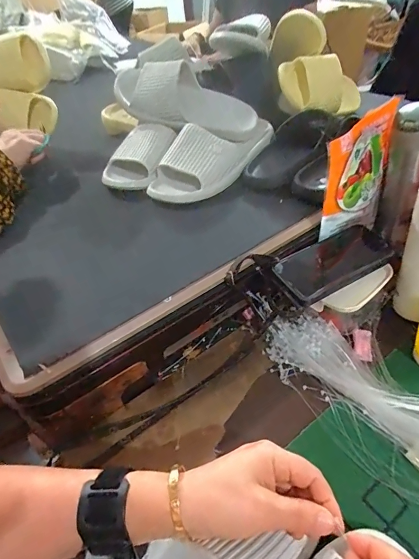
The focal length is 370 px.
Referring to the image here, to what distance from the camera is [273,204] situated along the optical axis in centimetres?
56.5

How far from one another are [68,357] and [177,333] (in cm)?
13.0

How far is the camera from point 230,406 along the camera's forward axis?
440 millimetres

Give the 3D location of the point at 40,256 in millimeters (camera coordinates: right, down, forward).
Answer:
(-235, -32, 513)

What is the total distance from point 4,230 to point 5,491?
1.292 feet

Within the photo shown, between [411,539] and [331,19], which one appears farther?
[331,19]

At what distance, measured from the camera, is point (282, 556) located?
0.932 feet

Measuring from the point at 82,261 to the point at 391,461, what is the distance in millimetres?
434

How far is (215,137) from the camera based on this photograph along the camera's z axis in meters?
0.629

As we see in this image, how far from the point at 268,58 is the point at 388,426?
0.721 meters

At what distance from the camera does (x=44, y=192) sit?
0.659m

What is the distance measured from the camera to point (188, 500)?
271mm

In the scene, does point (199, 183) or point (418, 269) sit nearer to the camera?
point (418, 269)

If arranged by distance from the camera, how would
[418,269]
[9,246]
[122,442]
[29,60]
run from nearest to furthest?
[122,442] < [418,269] < [9,246] < [29,60]

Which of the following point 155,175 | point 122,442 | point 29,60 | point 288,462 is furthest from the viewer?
point 29,60

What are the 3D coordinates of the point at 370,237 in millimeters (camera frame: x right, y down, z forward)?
(272, -70, 626)

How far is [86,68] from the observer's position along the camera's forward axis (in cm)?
124.4

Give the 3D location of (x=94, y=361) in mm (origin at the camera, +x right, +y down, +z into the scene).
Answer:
(-125, 89, 402)

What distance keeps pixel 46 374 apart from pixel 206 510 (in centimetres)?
20.9

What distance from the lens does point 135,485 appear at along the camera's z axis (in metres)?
0.282

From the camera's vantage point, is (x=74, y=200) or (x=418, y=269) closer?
(x=418, y=269)

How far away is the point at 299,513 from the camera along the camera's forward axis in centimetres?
27.1

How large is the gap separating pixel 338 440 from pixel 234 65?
71.2 cm
